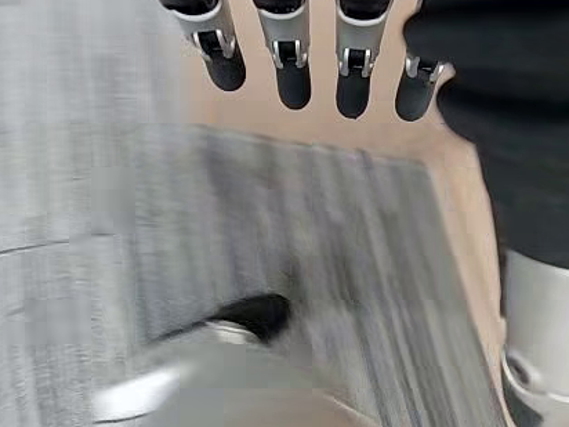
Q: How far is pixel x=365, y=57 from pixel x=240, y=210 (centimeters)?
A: about 50.1 cm
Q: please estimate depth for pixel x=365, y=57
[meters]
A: about 0.161 m
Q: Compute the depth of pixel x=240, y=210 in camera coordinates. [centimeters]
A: about 65.0 cm
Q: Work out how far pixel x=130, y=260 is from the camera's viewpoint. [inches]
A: about 23.8 in
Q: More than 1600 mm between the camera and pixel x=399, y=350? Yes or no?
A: no
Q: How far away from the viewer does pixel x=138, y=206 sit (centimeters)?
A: about 62.3 cm
